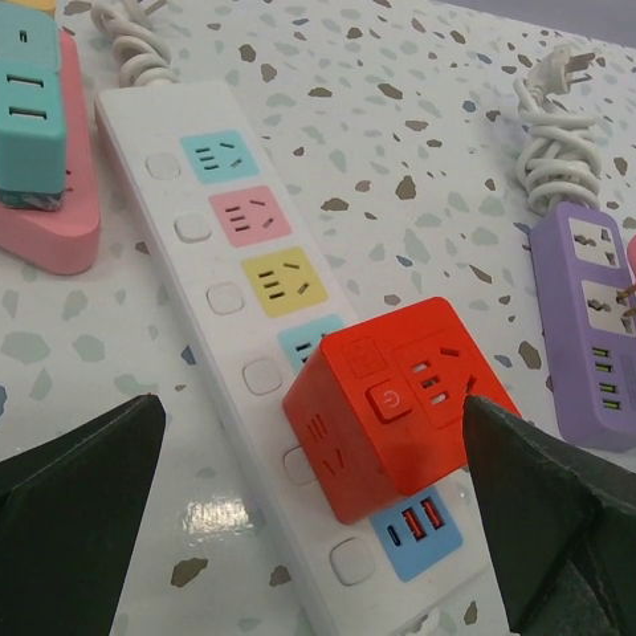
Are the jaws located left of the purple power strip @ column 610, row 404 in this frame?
yes
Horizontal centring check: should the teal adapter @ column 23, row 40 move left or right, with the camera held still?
right
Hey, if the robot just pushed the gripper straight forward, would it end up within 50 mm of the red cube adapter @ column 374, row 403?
yes
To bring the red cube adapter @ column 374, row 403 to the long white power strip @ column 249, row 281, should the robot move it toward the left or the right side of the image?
left
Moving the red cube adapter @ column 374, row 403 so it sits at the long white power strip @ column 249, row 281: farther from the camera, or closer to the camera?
farther
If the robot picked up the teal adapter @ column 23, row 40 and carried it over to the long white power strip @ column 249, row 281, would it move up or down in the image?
down
